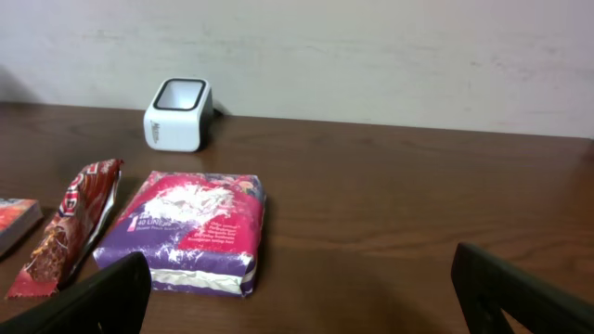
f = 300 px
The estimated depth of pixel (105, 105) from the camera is 60.1 cm.
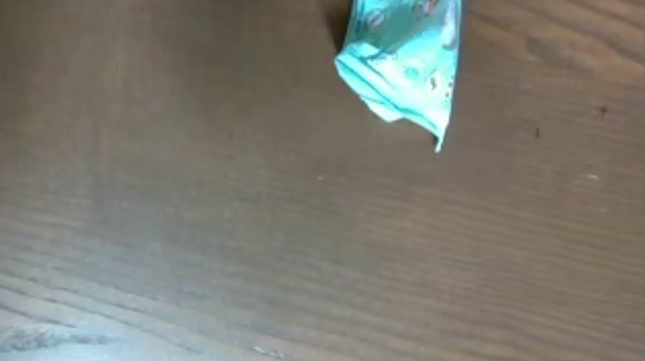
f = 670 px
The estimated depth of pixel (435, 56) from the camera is 31.0 cm.
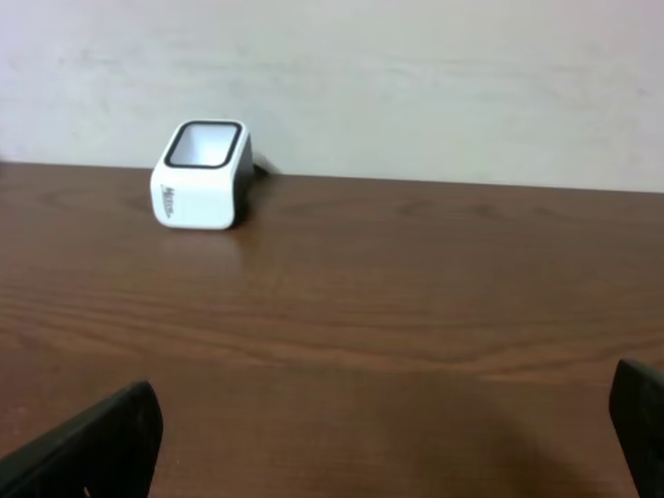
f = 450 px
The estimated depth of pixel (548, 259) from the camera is 42.8 cm.
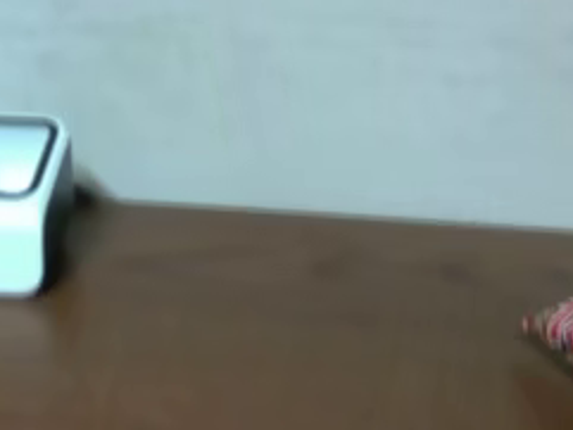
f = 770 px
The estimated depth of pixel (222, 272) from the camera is 53.5 cm.
